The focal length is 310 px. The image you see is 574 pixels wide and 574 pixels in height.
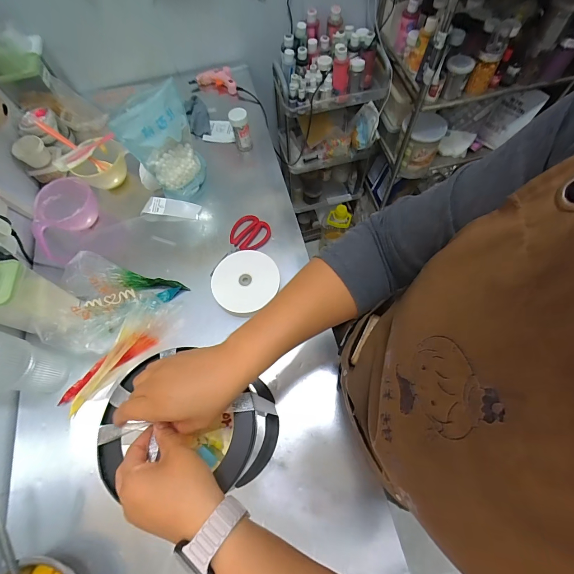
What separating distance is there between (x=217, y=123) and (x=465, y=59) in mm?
687

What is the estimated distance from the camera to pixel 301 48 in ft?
3.092

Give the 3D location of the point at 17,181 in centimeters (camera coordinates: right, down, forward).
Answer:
(-64.4, -25.2, 75.1)

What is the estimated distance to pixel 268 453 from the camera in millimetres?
517

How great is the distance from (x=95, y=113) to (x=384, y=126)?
2.928ft

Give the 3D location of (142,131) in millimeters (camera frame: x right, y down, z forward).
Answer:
(-282, -302, 608)

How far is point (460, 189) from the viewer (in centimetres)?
26.4

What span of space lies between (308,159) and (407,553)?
3.559 feet

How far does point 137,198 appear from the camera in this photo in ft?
2.748

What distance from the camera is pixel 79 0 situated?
0.846 m

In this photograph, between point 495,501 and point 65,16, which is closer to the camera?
point 495,501

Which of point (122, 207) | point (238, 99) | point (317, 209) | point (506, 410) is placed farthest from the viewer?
point (317, 209)

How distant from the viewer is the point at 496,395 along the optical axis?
0.186 meters

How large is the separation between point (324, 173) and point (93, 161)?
0.897 metres

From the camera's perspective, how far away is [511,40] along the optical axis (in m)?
0.791

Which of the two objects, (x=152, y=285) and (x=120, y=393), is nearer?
(x=120, y=393)

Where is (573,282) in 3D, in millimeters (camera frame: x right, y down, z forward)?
(151, -3, 162)

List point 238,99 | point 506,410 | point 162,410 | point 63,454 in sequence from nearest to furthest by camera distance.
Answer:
point 506,410 → point 162,410 → point 63,454 → point 238,99

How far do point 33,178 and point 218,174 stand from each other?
0.551 meters

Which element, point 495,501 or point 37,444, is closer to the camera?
point 495,501

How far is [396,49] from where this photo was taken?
0.969 meters

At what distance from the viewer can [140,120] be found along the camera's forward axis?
23.45 inches

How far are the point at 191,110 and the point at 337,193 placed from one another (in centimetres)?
71.6
